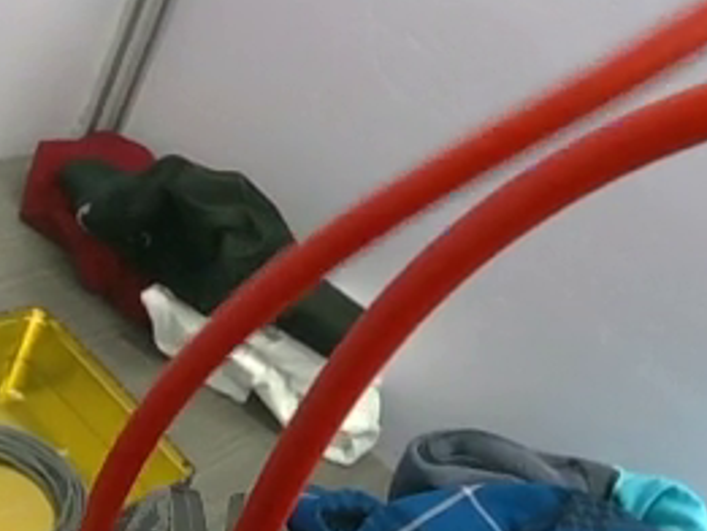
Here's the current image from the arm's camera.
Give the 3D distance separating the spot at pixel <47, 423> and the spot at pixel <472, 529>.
approximately 29.6cm

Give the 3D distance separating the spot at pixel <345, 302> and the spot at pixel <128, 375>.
approximately 17.0cm

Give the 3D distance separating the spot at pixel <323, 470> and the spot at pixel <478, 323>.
approximately 16.9cm

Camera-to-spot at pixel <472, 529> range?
approximately 65.0cm

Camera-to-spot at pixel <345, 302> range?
approximately 77.9cm

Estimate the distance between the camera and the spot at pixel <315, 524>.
approximately 64.9cm

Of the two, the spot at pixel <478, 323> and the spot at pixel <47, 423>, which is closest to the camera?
the spot at pixel <47, 423>

